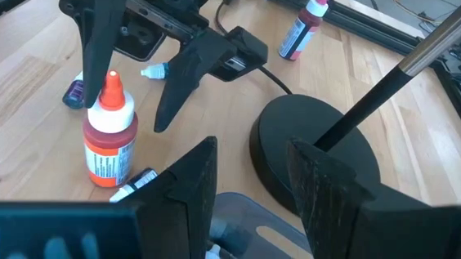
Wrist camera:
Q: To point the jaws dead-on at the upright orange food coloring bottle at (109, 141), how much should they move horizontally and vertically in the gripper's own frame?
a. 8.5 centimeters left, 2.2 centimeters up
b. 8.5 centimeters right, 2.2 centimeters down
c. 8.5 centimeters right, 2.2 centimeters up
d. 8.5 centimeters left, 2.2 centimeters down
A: d
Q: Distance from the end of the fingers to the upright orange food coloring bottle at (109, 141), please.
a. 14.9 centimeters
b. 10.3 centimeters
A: b
